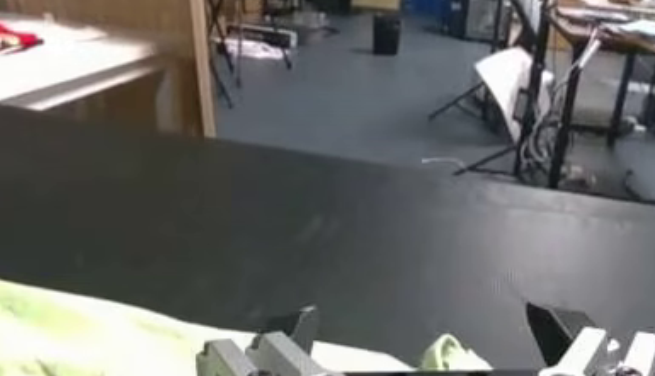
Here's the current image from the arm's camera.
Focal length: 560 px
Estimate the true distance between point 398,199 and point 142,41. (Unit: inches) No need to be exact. 34in
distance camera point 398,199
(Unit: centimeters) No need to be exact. 55cm
